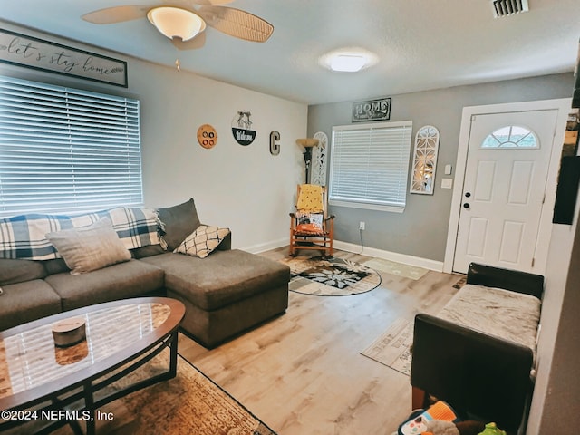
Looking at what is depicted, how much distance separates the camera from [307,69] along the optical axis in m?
3.18

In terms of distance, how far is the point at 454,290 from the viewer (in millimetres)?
3385

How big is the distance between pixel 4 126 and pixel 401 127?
4254 millimetres

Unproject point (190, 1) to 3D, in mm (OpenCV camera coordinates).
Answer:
(-531, -1158, 1604)

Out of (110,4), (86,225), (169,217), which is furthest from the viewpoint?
(169,217)

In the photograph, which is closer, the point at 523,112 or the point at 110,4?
the point at 110,4

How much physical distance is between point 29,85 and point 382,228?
168 inches

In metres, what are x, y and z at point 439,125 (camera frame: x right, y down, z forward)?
(1.92, -1.18, 3.86)

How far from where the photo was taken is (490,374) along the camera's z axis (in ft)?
4.36

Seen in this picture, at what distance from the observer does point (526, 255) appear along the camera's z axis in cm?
339

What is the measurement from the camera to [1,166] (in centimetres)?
240

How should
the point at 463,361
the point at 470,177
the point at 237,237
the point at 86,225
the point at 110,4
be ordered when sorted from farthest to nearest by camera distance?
the point at 237,237, the point at 470,177, the point at 86,225, the point at 110,4, the point at 463,361

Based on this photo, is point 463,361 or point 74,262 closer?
point 463,361

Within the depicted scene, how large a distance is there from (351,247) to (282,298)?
2.44 meters

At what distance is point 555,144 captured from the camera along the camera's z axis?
3.12m

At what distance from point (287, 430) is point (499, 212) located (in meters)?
3.37

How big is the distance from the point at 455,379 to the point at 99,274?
243cm

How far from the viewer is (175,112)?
11.2 feet

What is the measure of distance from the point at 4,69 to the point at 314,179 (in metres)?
3.97

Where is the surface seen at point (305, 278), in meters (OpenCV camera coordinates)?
(0.19, 0.74, 3.62)

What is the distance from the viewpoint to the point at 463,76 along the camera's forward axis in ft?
10.8

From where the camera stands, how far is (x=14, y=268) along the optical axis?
214 cm

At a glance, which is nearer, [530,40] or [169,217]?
[530,40]
